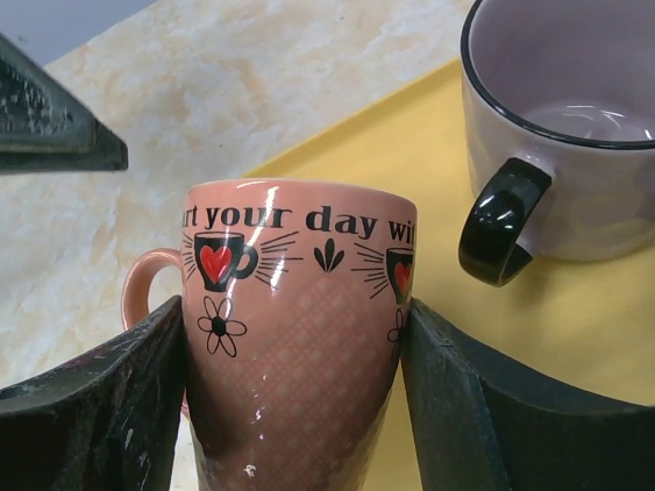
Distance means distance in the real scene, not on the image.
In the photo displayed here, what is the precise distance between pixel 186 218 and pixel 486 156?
0.335ft

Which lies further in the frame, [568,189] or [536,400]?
[568,189]

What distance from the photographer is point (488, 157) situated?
0.157 m

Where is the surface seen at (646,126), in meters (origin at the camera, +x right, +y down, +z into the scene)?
(0.133, -0.050, 0.194)

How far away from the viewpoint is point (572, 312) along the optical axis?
18.6 centimetres

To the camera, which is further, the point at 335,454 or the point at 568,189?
the point at 568,189

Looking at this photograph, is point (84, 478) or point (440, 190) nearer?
point (84, 478)

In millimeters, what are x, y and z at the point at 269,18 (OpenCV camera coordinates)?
(-42, -163, 325)

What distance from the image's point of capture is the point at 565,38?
17.6 cm

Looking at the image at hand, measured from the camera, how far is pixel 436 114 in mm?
246

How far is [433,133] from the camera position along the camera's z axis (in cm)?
24.1

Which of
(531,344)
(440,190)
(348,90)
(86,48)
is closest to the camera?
(531,344)

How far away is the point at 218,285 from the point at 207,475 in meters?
0.053

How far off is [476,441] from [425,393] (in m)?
0.037

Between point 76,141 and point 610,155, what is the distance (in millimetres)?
157

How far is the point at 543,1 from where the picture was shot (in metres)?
0.163

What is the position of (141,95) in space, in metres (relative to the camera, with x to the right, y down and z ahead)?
(-0.136, -0.109, 0.327)

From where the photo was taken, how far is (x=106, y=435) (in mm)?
82

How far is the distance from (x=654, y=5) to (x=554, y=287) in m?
0.107

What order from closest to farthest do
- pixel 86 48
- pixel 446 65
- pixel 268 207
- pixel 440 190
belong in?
pixel 268 207 < pixel 440 190 < pixel 446 65 < pixel 86 48

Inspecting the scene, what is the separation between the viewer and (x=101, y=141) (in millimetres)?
188

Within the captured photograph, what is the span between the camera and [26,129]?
13.7cm

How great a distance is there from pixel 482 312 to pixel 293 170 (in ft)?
0.410
